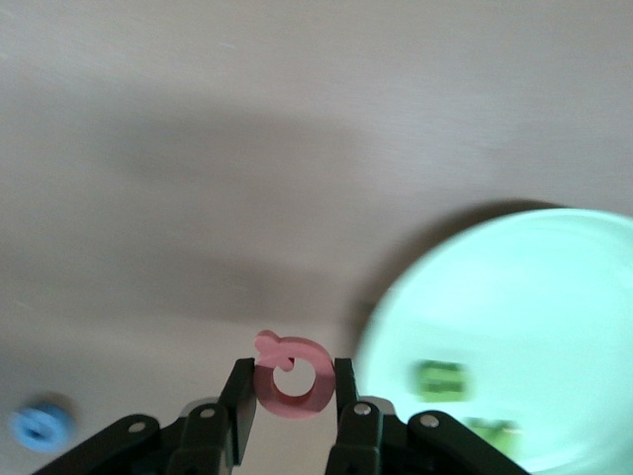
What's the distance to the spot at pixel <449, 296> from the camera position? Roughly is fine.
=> Approx. 22 cm.
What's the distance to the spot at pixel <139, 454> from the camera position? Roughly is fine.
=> Approx. 10 cm.
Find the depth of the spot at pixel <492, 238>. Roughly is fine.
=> Approx. 20 cm.
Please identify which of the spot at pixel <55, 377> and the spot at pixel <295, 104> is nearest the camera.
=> The spot at pixel <295, 104>.
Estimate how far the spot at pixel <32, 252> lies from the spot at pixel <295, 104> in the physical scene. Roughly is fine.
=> Approx. 18 cm.
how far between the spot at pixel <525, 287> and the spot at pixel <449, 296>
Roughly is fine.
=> Approx. 4 cm.
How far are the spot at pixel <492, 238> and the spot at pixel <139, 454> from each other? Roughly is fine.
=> Approx. 18 cm.
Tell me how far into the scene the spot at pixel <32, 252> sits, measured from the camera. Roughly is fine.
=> Approx. 22 cm.
